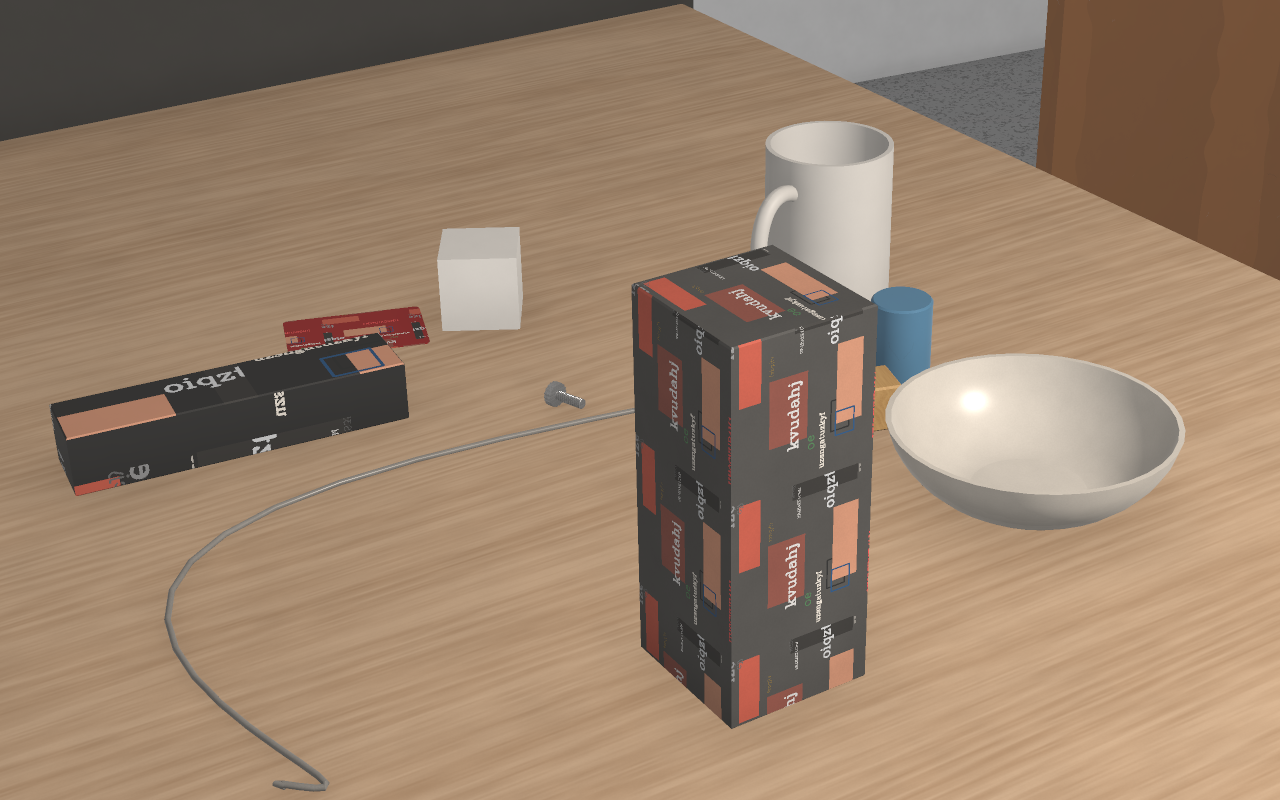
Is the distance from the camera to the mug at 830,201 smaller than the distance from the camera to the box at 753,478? no
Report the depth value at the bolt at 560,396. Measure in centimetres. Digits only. 117.0
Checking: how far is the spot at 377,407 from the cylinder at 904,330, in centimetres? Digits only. 30.2
